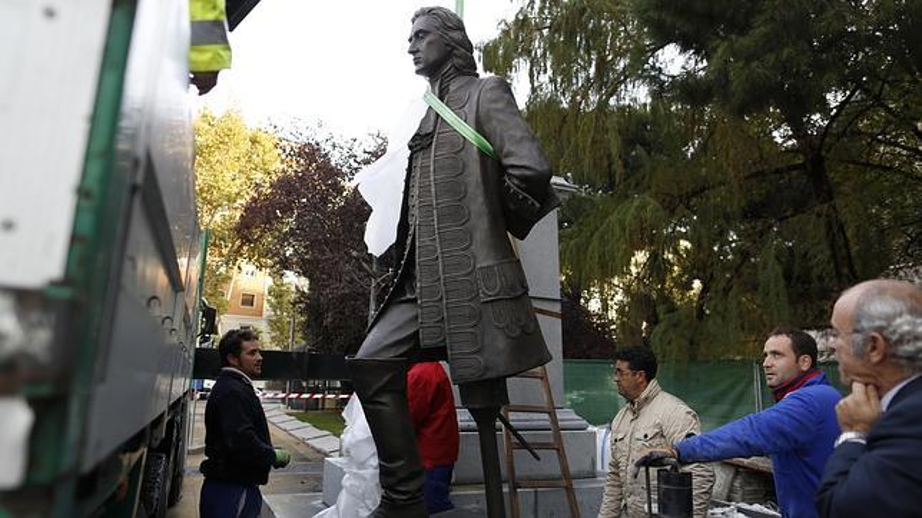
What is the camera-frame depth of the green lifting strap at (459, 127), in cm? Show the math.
Opposite edges: (423, 94), (496, 157)
Actual size across the view ~ 37.2 cm
Size in pixels = sqrt((496 - 423)**2 + (157 - 94)**2) = 96 px
Focal length ~ 760 px
Distance from the camera = focal length * actual size / size in pixels = 760 * 37.2 / 96 = 294.5 cm
